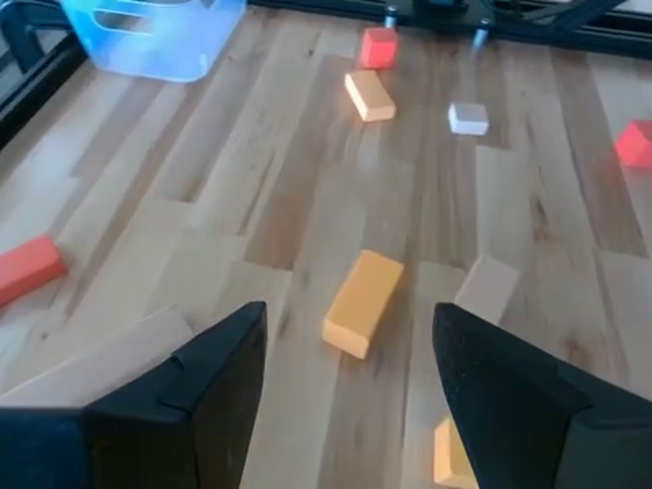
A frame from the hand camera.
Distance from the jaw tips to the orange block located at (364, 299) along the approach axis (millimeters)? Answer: 149 millimeters
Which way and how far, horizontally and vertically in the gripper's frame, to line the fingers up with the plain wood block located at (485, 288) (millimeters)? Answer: Right by 97 millimeters; down by 65 millimeters
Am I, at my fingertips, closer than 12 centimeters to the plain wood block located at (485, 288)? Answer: No
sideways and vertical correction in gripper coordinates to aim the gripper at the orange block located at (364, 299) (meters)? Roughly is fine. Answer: Right by 0.02 meters; down by 0.07 meters
